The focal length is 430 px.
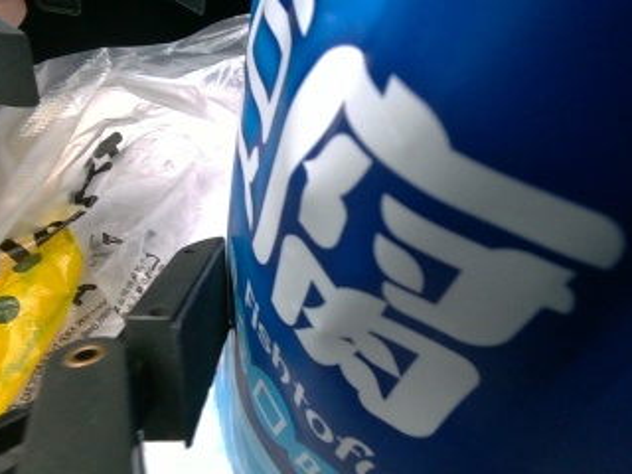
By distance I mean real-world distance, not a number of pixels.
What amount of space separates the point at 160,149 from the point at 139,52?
0.191 ft

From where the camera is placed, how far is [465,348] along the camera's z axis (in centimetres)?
4.3

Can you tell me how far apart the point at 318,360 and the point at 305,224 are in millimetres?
19

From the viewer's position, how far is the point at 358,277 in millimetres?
48

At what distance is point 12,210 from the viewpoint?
0.155 metres

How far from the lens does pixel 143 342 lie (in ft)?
0.214

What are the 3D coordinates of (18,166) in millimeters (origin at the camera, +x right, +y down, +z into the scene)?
(-110, -26, 156)

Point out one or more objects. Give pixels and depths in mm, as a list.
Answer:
- yellow packet [10, 316]: 157 mm

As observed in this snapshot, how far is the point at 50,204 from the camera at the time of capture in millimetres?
176

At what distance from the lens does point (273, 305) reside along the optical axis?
0.062 meters

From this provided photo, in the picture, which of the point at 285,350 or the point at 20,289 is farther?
the point at 20,289

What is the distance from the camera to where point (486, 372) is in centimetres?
4.3

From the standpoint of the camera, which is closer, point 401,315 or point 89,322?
point 401,315

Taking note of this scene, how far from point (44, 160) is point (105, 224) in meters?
0.045

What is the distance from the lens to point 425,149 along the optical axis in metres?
0.037

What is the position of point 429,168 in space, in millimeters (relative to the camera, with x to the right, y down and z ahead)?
(10, -6, 38)

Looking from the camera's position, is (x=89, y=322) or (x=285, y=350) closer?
(x=285, y=350)

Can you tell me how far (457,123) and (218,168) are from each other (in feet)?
0.749
